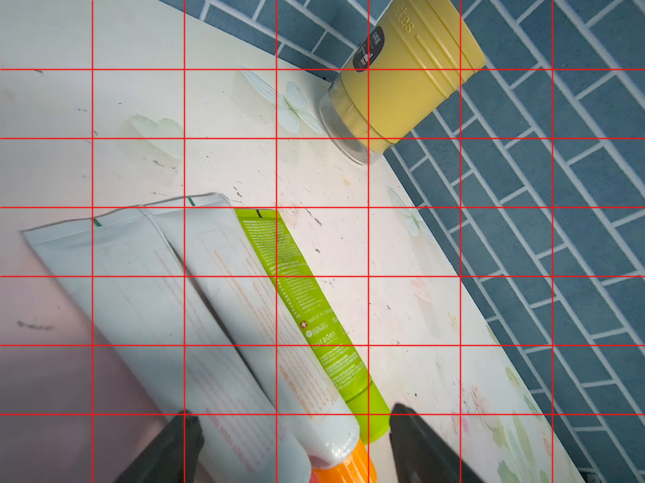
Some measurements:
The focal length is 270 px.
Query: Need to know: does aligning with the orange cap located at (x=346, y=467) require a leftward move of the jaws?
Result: Nope
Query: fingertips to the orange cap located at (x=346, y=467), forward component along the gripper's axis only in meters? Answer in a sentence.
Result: The remaining forward travel before the fingers are even with the orange cap located at (x=346, y=467) is 0.008 m.
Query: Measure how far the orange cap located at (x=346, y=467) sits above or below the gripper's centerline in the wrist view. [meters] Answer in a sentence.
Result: In end-effector coordinates, the vertical delta from the gripper's pointing axis to the orange cap located at (x=346, y=467) is 0.053 m down.
